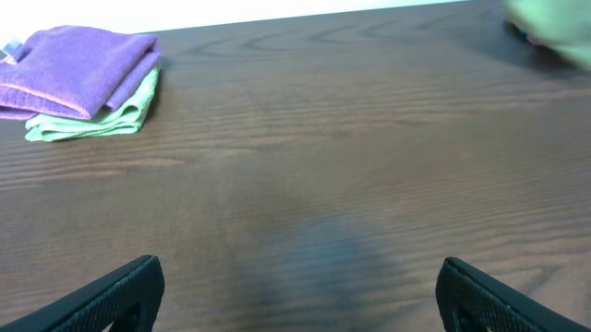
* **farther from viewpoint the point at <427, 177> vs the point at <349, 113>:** The point at <349, 113>
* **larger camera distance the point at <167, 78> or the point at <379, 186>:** The point at <167, 78>
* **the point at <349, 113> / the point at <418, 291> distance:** 212 mm
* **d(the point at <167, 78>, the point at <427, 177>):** 361 mm
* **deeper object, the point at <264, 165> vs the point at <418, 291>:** The point at <264, 165>
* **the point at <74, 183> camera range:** 292 mm
